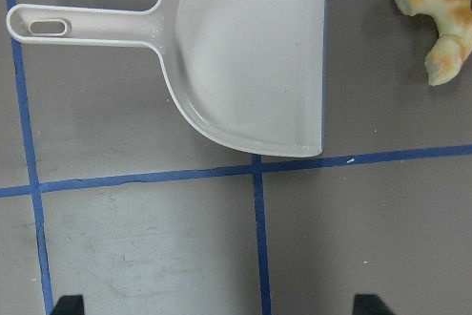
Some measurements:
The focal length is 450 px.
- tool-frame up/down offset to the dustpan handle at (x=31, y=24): 13.1 centimeters up
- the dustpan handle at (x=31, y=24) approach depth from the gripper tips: 24.7 centimeters
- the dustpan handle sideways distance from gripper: 14.9 centimeters to the left
